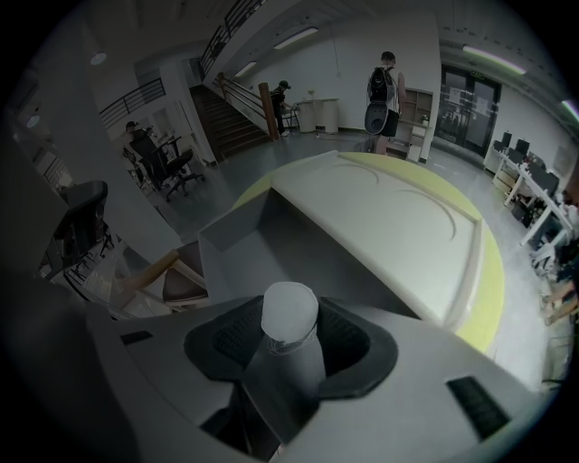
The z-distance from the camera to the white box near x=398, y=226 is eleven centimetres.
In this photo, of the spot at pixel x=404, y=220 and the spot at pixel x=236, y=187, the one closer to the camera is the spot at pixel x=404, y=220.
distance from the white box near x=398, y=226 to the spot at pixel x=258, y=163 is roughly two hundred eight centimetres
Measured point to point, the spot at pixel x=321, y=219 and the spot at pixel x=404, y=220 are eight centimetres apart.
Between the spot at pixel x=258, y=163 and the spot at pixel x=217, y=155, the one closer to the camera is the spot at pixel x=258, y=163.
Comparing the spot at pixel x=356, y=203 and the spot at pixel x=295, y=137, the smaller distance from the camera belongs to the spot at pixel x=356, y=203.
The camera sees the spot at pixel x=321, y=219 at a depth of thirteen centimetres.
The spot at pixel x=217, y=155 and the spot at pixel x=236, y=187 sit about one hundred fifty-five centimetres from each other.
